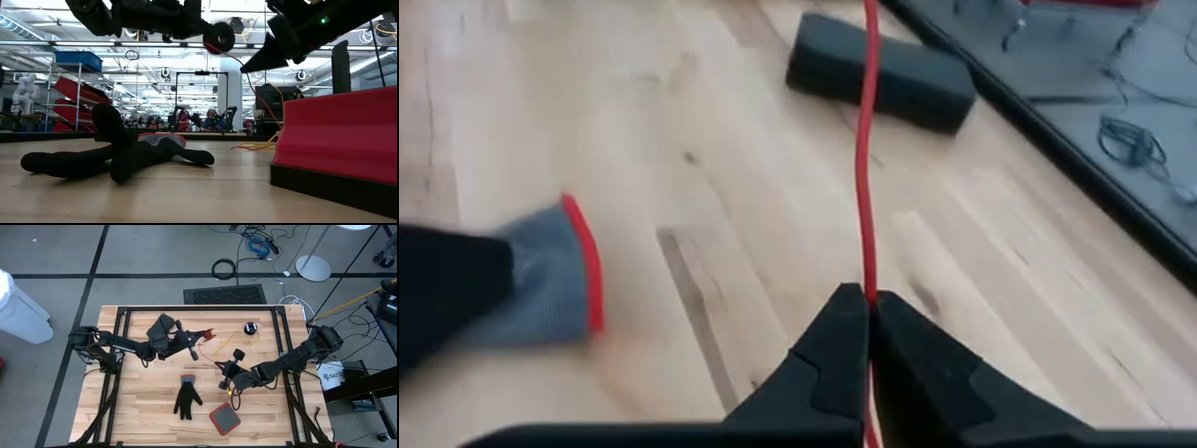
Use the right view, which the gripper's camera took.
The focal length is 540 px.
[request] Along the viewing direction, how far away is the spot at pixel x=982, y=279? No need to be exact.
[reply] Maybe 0.34 meters.
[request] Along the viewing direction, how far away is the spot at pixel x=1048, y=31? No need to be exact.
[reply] Maybe 3.21 meters.
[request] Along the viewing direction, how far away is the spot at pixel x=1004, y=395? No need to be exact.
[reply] Maybe 0.06 meters.
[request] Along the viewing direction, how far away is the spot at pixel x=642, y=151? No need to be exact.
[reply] Maybe 0.34 meters.
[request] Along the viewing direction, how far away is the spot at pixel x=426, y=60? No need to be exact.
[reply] Maybe 0.35 meters.
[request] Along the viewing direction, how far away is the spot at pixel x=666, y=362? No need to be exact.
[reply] Maybe 0.25 meters.
